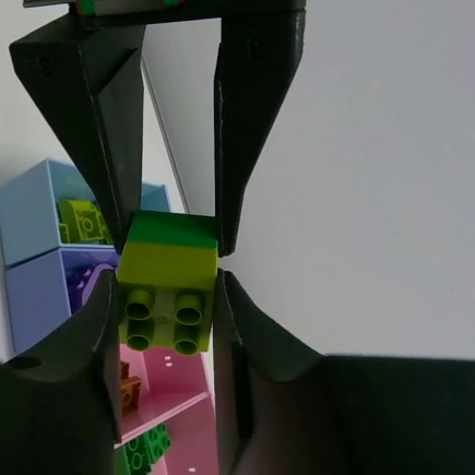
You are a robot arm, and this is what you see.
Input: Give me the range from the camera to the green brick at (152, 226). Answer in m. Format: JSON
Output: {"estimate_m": 0.155}
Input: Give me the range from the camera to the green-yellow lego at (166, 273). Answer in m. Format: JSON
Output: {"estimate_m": 0.135}
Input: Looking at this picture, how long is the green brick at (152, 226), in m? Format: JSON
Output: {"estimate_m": 0.031}
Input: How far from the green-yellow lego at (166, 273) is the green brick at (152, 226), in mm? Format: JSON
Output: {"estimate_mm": 25}
